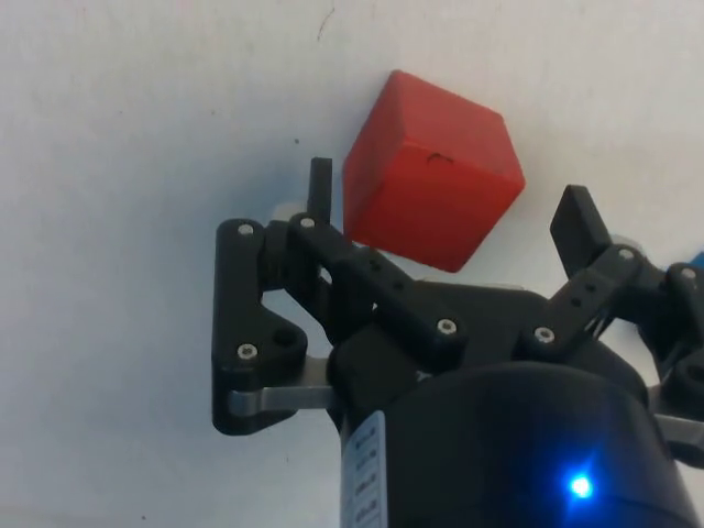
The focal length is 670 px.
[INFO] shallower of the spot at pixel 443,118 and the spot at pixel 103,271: spot at pixel 443,118
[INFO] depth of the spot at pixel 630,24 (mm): 250
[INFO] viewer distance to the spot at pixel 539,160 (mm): 290
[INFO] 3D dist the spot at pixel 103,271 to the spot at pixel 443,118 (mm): 184
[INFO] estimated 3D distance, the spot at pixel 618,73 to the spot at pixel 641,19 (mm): 21
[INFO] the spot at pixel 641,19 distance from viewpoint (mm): 249
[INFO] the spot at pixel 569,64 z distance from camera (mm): 261
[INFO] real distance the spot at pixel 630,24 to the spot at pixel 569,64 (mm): 25
